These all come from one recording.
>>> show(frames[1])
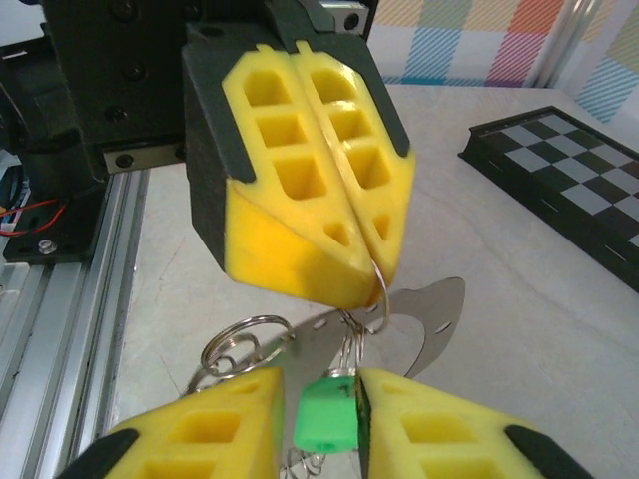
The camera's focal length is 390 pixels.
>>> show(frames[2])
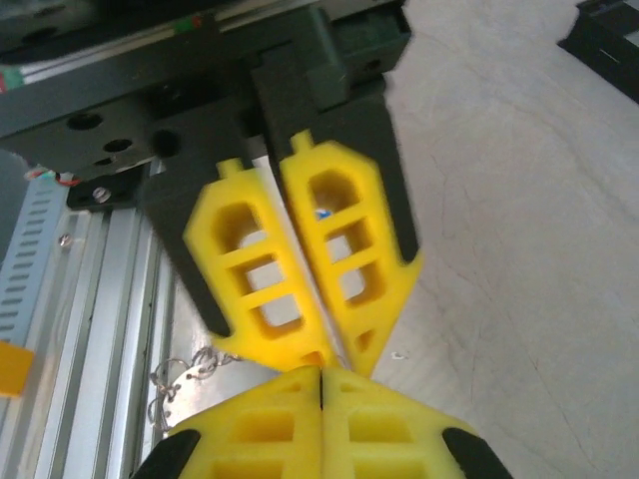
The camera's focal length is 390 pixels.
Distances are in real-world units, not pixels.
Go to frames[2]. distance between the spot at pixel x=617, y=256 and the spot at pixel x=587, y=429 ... 13 centimetres
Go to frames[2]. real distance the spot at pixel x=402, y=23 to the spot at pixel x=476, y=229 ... 24 centimetres
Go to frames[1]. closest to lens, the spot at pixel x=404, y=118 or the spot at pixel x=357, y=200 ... the spot at pixel x=357, y=200
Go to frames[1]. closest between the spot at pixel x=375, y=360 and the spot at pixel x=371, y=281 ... the spot at pixel x=371, y=281
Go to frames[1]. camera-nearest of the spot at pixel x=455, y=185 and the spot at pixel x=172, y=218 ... the spot at pixel x=172, y=218
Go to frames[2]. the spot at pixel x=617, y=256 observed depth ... 30 centimetres
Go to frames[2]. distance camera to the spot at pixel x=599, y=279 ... 29 centimetres
